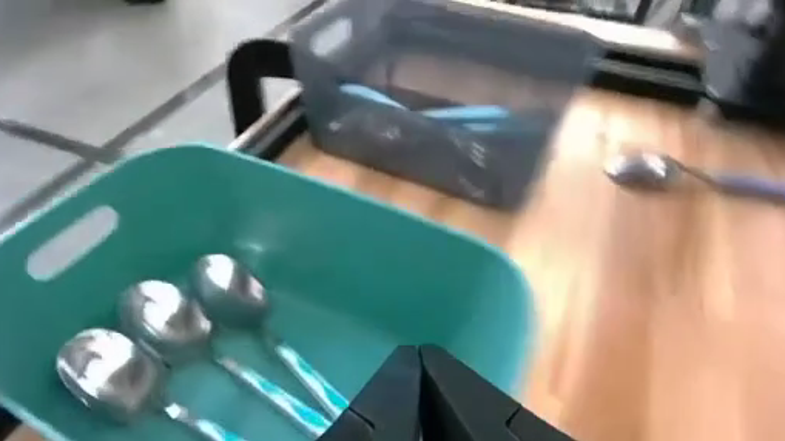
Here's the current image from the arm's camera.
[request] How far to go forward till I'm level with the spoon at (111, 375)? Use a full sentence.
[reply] The remaining forward travel before the fingers are even with the spoon at (111, 375) is 10.2 cm.
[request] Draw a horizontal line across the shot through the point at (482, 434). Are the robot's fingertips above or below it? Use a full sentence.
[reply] In the shot, the robot's fingertips are above the point at (482, 434).
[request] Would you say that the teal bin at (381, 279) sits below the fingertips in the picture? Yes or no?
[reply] No.
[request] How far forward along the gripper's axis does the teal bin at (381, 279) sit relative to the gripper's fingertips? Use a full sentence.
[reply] In the gripper's forward direction, the gap from the tips to the teal bin at (381, 279) measures 13.5 cm.
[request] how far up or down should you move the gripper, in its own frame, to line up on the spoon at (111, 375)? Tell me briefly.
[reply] Shift 6.2 cm down.
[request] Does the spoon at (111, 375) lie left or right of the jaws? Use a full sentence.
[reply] In this image, the spoon at (111, 375) sits on the gripper's left.
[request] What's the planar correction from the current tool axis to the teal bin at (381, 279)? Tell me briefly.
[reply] Shift 0.8 cm to the left and 2.8 cm down.
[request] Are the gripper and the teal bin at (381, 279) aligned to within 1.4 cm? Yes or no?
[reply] no
